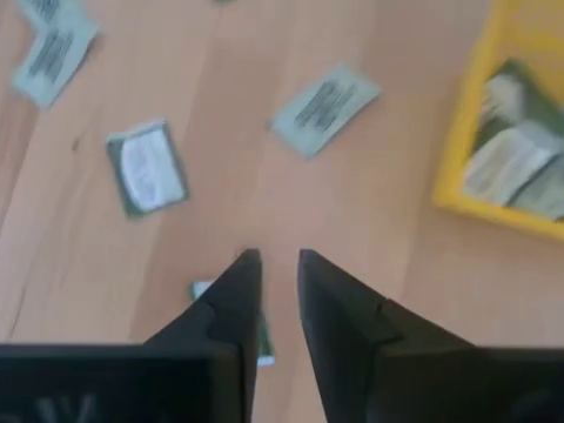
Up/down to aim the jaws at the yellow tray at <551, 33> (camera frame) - Up.
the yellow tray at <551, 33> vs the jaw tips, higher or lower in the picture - Higher.
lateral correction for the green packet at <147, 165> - Left.
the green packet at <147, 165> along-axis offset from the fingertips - 12.2 centimetres.
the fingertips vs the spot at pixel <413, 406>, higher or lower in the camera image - Higher.
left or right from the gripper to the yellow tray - Right.
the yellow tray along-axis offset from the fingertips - 10.7 centimetres.
